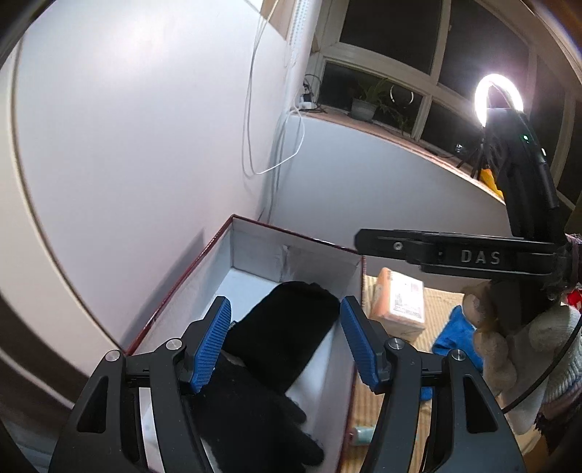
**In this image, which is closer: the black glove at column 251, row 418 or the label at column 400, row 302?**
The black glove

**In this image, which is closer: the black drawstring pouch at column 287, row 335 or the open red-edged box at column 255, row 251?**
The black drawstring pouch

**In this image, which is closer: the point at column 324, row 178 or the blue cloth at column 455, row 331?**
The blue cloth at column 455, row 331

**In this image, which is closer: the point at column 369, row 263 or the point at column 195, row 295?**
The point at column 195, row 295

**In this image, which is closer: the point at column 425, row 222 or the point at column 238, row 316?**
The point at column 238, row 316

